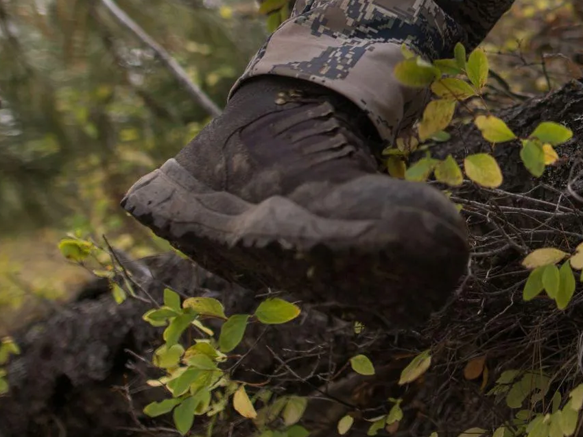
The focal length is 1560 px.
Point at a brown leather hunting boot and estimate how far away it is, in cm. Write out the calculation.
Pixel: (306, 208)
Endpoints: (177, 156), (463, 271)
Apparent span = √((463 - 177)² + (271 - 156)²) = 308 px
Physical span ≈ 23.5 cm
Depth = focal length × physical span / apparent span = 1560 × 23.5 / 308 = 119.0 cm
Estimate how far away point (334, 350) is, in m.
1.531
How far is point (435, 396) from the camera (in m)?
1.462
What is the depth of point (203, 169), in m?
1.244
